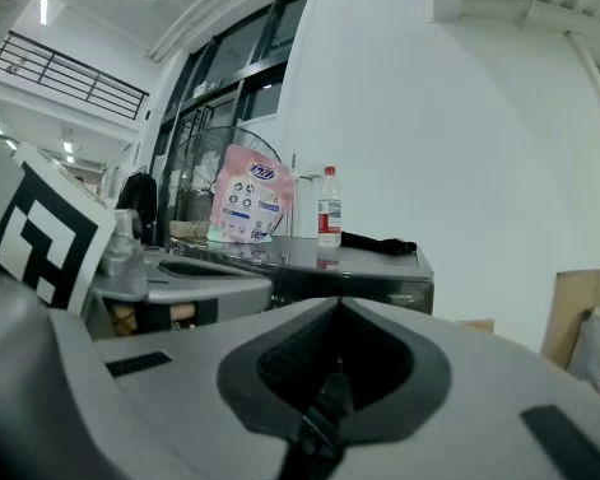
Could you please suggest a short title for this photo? Gripper in a bright workspace
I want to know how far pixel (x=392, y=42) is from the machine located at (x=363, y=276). 4.9ft
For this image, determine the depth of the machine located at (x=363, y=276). 0.7ft
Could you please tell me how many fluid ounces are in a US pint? 16 US fluid ounces
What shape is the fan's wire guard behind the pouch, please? Round
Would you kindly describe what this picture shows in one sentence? A dark gripper is in the foreground of a bright indoor space, with a pink pouch and a clear red-capped bottle on a dark surface behind it, a large fan further back, and a black-and-white marker on the left.
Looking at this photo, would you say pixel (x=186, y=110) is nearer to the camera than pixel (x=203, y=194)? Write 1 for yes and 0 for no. 0
